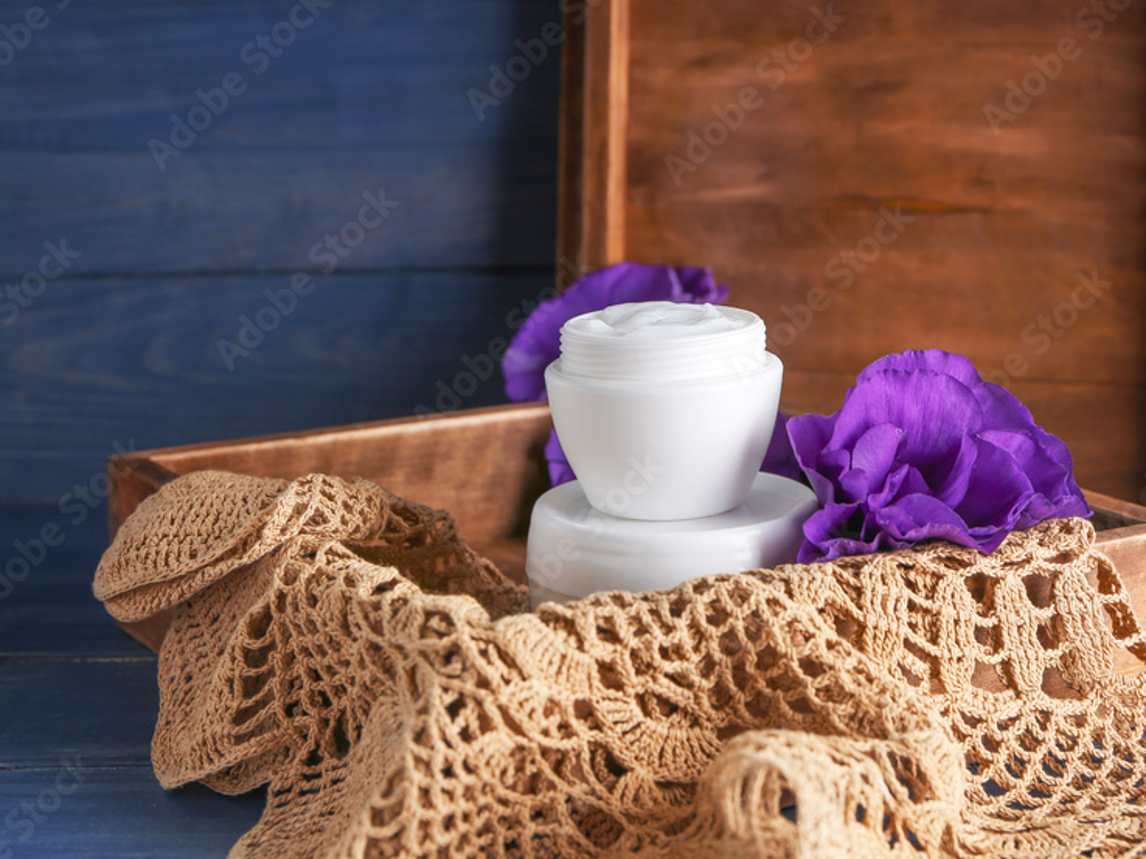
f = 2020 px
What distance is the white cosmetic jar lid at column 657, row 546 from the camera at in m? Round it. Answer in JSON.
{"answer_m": 0.47}
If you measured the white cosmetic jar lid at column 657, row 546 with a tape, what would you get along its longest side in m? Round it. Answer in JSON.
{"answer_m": 0.07}
